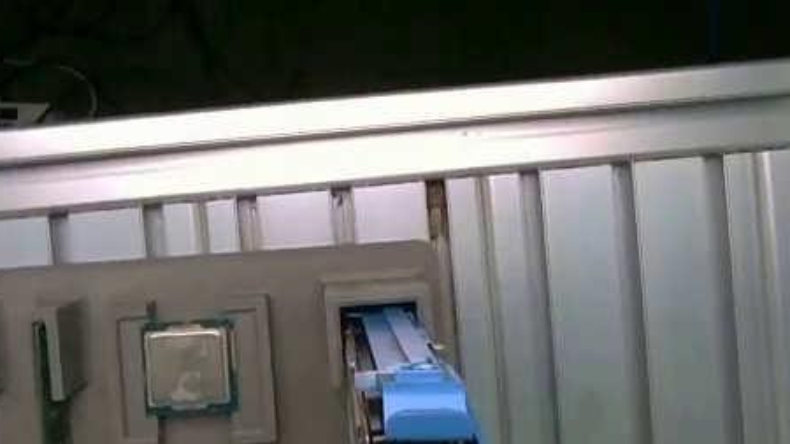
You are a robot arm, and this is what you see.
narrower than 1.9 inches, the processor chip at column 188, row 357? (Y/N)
Y
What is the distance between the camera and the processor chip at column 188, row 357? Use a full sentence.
The distance from the camera to the processor chip at column 188, row 357 is 0.271 meters.
